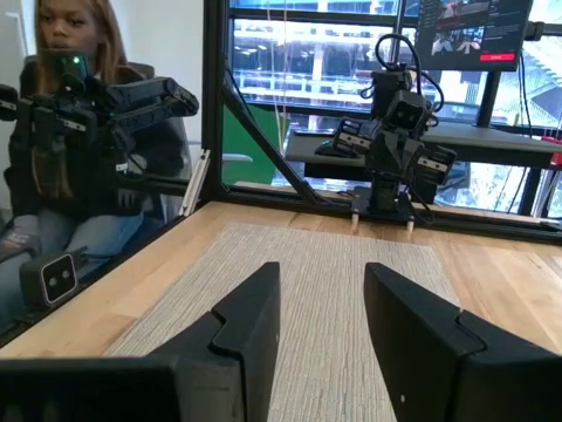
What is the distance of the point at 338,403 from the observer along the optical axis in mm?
312

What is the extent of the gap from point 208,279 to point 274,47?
11.117 feet

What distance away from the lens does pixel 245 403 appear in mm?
62

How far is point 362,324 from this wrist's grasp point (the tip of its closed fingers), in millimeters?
339

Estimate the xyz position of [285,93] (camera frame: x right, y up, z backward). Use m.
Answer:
(0.040, 1.097, -3.549)

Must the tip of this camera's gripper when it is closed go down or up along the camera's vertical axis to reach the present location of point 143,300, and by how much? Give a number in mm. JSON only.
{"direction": "down", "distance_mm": 84}

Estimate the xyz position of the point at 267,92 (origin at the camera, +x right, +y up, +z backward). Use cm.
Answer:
(-12.5, 111.7, -358.5)

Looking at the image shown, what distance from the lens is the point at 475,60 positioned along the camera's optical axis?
111.3 centimetres

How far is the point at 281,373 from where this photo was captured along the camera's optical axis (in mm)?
342

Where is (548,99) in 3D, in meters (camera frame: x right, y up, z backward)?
(2.305, 0.964, -3.173)

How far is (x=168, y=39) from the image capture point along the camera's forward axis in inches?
116.36

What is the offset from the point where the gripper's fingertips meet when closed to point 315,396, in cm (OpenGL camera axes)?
(1.5, -13.7, -20.9)

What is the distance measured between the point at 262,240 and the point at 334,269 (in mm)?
139

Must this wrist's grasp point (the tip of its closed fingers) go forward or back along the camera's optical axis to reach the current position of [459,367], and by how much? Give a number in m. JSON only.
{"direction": "back", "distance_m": 0.051}

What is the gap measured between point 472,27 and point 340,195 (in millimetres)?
723

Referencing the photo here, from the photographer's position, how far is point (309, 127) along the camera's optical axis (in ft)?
11.688

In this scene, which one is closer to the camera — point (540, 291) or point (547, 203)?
point (540, 291)

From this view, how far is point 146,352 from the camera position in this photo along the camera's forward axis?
35.8 centimetres

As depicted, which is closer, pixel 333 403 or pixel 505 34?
pixel 333 403

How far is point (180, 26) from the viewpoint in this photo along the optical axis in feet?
9.564

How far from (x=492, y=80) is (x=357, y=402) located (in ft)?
4.906

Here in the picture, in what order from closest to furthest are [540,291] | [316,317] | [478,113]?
[316,317] < [540,291] < [478,113]

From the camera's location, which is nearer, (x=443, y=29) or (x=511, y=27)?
(x=511, y=27)

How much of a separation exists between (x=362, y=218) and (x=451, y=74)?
87.6 centimetres

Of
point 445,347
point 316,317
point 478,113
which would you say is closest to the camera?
point 445,347

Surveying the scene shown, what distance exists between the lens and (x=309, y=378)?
338 mm

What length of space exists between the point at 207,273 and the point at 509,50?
3.324ft
